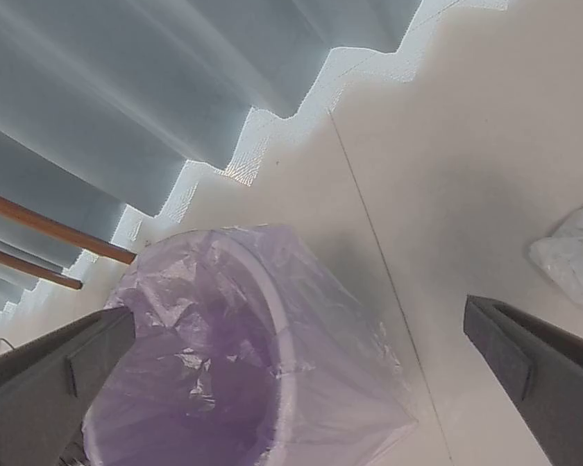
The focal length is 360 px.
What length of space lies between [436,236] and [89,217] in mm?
722

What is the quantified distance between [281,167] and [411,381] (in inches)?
14.97

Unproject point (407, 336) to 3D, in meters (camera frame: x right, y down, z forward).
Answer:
(0.127, 0.119, 0.397)

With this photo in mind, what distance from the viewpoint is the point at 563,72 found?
1.143 ft

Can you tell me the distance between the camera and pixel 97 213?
77.2 cm

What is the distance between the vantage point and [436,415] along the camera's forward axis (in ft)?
1.155

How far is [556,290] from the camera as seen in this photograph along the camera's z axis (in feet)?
1.026

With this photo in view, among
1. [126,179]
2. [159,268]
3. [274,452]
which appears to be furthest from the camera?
[126,179]

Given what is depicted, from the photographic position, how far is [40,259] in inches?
32.84

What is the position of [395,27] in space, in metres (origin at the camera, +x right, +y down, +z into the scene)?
(0.161, -0.306, 0.471)

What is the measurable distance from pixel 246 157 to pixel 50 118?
0.362 m

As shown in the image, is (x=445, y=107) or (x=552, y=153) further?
(x=445, y=107)

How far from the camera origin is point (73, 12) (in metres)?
0.374

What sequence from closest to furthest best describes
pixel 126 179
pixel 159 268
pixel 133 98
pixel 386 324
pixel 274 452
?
pixel 274 452 → pixel 159 268 → pixel 386 324 → pixel 133 98 → pixel 126 179

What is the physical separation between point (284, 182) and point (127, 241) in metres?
0.453

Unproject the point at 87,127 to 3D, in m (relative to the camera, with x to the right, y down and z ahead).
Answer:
(-0.372, -0.174, 0.580)

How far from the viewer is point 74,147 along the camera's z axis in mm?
576

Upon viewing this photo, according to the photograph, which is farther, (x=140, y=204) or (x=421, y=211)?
(x=140, y=204)

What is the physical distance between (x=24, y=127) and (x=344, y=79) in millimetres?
565

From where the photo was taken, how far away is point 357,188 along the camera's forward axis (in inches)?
19.64

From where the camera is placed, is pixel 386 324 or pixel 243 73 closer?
pixel 386 324

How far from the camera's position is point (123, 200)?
0.693 m

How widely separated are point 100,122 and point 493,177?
2.105ft
